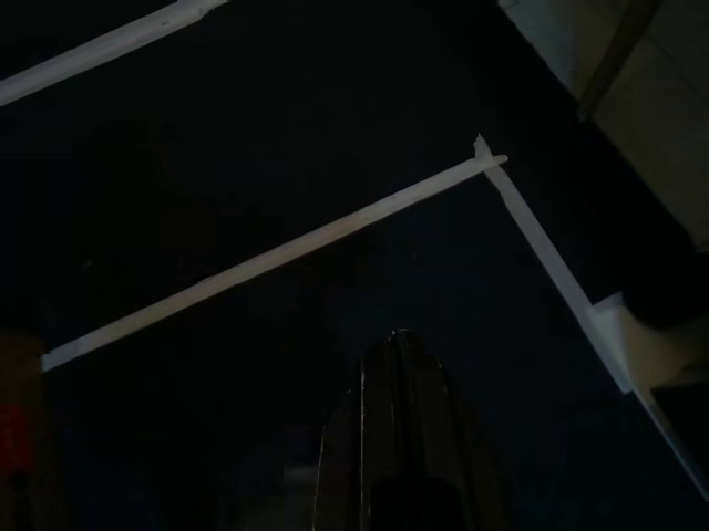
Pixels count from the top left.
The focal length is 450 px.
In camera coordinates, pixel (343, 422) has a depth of 82 millimeters.
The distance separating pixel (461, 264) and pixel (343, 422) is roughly 401 millimeters.
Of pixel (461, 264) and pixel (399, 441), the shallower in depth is pixel (399, 441).
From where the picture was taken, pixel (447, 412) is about 80 millimeters away.
